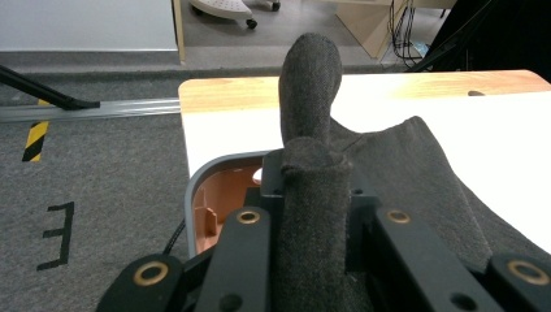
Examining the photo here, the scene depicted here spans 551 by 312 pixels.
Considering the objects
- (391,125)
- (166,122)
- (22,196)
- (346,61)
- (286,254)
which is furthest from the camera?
(346,61)

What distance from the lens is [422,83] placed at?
53.2 cm

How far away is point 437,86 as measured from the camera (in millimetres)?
537

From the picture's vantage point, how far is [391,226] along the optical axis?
0.070 meters

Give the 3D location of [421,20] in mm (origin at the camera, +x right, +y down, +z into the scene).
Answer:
(1152, -1076, 2212)

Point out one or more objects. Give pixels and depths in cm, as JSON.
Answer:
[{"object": "cloth", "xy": [315, 215], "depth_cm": 7.3}, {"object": "aluminium rail", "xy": [98, 109], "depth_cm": 110.7}]

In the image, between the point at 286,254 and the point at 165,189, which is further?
the point at 165,189

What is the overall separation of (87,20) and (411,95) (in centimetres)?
123.8

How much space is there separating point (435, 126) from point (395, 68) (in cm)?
147.4

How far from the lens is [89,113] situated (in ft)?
3.580

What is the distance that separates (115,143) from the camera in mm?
1037

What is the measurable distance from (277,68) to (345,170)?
1.500 metres

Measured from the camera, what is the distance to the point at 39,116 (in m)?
1.042

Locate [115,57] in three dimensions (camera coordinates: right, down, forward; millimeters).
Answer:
(-722, -442, 1257)

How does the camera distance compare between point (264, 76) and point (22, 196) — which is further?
point (264, 76)

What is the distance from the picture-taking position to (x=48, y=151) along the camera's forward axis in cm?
97.0

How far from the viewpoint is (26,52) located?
1.130m

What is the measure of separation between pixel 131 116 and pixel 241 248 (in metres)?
1.228
